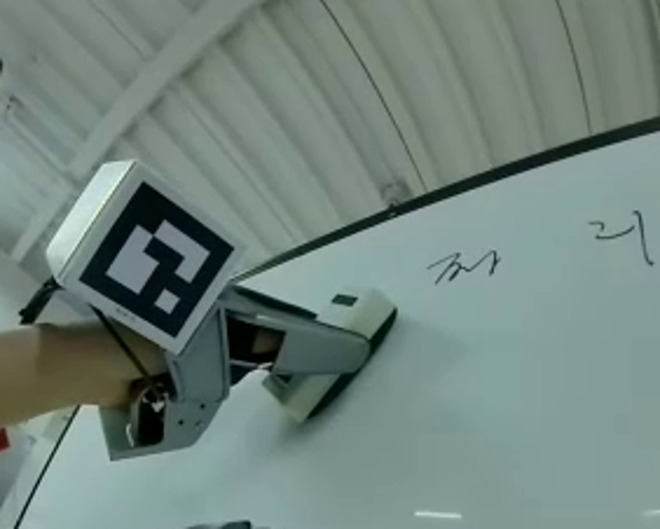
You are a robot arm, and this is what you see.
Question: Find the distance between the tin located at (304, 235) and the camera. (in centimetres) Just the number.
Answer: not found

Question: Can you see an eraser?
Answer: yes

